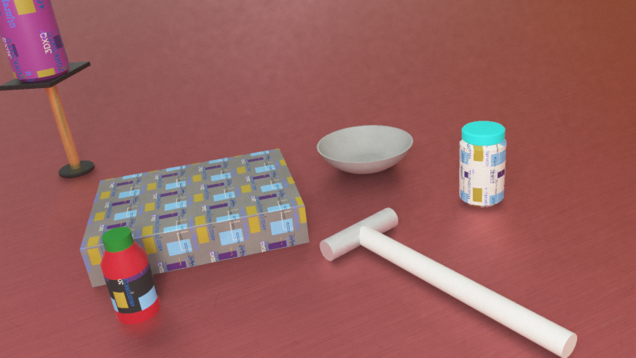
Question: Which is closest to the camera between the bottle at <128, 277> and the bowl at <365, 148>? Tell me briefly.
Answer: Closer: the bottle

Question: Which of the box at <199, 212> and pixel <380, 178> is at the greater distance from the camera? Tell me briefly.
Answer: Pixel <380, 178> is deeper.

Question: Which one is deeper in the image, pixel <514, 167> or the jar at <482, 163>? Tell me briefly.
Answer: Pixel <514, 167> is farther.

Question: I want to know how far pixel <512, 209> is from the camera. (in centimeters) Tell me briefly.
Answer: Roughly 76.3 centimeters.

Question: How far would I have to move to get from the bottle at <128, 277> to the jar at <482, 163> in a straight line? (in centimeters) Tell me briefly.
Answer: About 45.5 centimeters, straight-line.

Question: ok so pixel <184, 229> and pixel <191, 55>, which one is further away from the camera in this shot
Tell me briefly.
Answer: Pixel <191, 55> is the farther one.

